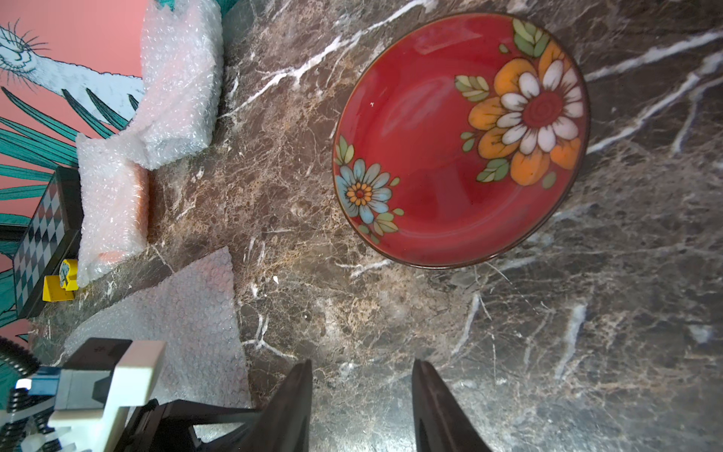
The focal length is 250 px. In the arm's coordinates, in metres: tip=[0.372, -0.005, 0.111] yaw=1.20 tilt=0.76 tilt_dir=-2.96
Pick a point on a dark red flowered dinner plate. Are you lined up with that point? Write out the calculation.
Dark red flowered dinner plate: at (460, 138)
Where the gripper would land, going straight down: (421, 329)
Gap right in the picture ≈ 0.034 m
Gap up in the picture ≈ 0.124 m
Picture right, in the arm's axes = (cos(yaw), sin(yaw)) = (cos(1.20), sin(1.20)) = (0.362, 0.932)
Picture up, in the arm's axes = (-sin(yaw), cos(yaw)) = (-0.932, 0.362)
Move = gap right * picture right + gap up * picture up = 0.034 * (0.362, 0.932) + 0.124 * (-0.932, 0.362) = (-0.103, 0.077) m
Goal = tip + move = (0.372, -0.005) + (-0.103, 0.077) = (0.269, 0.072) m
Distance to move = sqrt((-0.103)^2 + 0.077^2) = 0.129 m
Lined up (within 0.02 m)? 0.129 >= 0.02, so no
